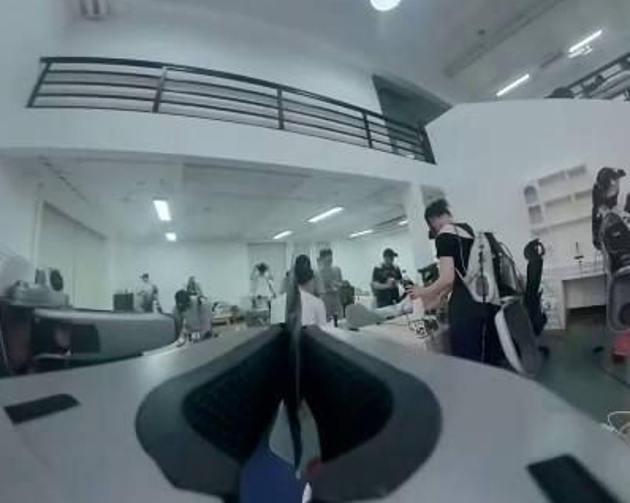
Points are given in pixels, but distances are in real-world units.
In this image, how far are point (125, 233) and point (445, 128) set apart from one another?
8.638 m

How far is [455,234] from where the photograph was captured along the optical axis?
153.5cm

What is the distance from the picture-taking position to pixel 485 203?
3763 mm

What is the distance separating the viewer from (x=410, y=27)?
3.962 meters

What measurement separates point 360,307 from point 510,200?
3131mm

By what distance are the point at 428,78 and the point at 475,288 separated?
6656 millimetres

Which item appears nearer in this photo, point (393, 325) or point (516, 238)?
point (393, 325)

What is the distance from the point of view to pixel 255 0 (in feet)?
9.238

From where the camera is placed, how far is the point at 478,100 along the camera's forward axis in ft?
21.374

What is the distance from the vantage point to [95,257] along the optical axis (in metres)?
4.926

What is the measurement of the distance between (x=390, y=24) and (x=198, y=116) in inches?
191.74

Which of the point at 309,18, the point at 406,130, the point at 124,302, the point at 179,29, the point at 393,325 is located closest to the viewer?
the point at 393,325

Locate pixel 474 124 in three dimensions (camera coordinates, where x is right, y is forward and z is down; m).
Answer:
(3.071, 3.706, -2.275)

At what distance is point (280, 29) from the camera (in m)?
3.379

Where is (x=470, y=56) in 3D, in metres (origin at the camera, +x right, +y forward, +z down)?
(4.490, 4.684, -5.142)

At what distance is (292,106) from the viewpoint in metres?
3.245

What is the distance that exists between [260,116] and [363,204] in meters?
3.709

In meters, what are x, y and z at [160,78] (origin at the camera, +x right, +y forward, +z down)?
(-1.991, 2.212, -2.190)

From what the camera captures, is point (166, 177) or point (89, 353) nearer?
point (89, 353)

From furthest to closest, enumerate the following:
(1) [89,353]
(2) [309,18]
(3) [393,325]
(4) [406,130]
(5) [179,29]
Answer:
(4) [406,130] > (2) [309,18] > (5) [179,29] > (3) [393,325] > (1) [89,353]

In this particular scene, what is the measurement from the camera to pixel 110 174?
2753 mm

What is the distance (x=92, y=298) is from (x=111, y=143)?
5.076m

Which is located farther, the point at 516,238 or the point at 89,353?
the point at 516,238
